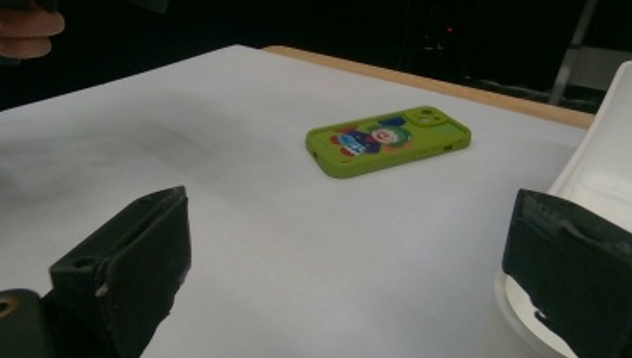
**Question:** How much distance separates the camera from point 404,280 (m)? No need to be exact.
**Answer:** 0.23 metres.

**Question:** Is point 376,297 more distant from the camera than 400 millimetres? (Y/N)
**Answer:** N.

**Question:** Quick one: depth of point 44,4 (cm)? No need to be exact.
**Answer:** 25 centimetres.

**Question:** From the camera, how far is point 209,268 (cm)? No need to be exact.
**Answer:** 24 centimetres.

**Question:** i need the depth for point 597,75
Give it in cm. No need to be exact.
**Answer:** 143 centimetres.

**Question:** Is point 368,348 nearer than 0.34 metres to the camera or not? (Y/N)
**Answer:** Y.

